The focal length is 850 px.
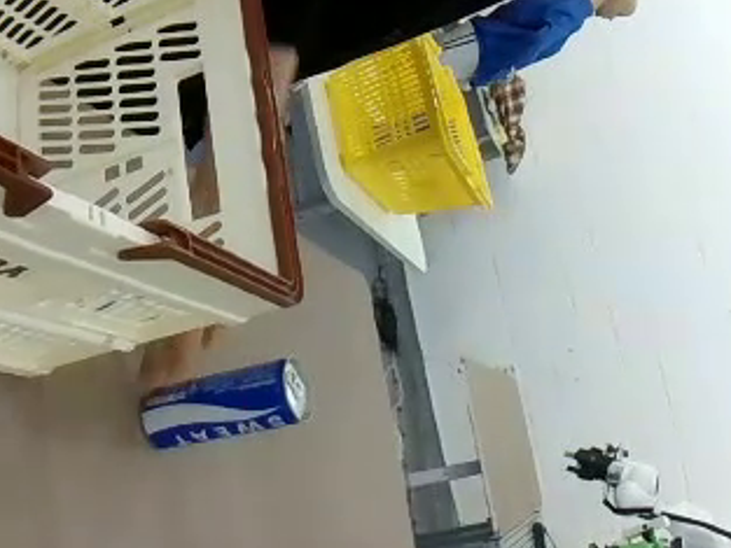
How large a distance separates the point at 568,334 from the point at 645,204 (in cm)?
85.0

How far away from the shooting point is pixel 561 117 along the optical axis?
4816mm

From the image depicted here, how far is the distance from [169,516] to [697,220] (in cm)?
426.1

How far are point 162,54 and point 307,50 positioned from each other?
0.404m

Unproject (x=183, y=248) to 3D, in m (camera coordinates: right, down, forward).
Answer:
(-0.082, -0.012, 0.375)

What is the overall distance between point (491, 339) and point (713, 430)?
1360 mm

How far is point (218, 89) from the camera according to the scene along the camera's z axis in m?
0.530

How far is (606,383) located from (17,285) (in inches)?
172.07

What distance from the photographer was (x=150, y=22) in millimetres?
570

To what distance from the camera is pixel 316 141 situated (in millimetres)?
1329

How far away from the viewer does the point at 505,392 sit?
327.2 cm

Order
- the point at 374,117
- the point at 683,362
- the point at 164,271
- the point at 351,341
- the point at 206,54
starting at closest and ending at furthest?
the point at 164,271
the point at 206,54
the point at 351,341
the point at 374,117
the point at 683,362

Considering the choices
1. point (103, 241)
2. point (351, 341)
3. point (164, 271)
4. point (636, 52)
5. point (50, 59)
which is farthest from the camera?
point (636, 52)

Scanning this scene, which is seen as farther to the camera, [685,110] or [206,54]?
[685,110]

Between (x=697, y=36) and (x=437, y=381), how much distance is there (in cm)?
253.9

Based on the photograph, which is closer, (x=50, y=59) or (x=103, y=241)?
(x=103, y=241)

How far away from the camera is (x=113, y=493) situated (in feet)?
1.942

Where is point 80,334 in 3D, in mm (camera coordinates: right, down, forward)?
(-166, 34, 473)

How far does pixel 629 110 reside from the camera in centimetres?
465.3

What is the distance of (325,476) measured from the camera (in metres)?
0.990

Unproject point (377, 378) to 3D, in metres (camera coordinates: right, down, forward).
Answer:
(0.018, 0.158, 1.270)

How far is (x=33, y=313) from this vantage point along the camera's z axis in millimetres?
422
